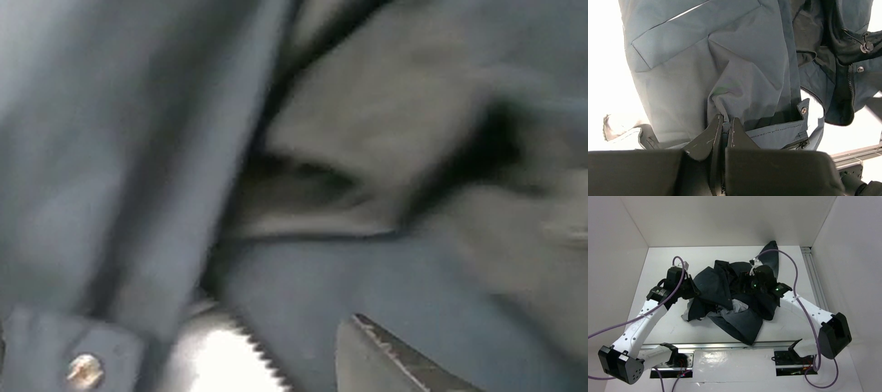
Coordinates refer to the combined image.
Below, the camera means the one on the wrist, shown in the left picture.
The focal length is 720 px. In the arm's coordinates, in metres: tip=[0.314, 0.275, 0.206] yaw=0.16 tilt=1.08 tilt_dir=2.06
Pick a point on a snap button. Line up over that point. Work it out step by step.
Snap button: at (80, 372)
Going straight down, the gripper lands at: (324, 328)
Offset right in the picture ≈ -0.064 m
Offset up in the picture ≈ -0.014 m
Picture right, in the arm's axes = (cos(yaw), sin(yaw)) = (cos(0.16), sin(0.16)) = (0.987, 0.159)
Picture up, in the arm's axes = (-sin(yaw), cos(yaw)) = (-0.159, 0.987)
Move = offset right × picture right + offset up × picture up = -0.064 × (0.987, 0.159) + (-0.014) × (-0.159, 0.987) = (-0.061, -0.024) m
Target = tip + move = (0.314, 0.275) + (-0.061, -0.024) = (0.253, 0.251) m
Distance to move = √((-0.061)² + (-0.024)²) = 0.066 m
Lined up before the move (within 0.02 m)? 0.066 ≥ 0.02, so no
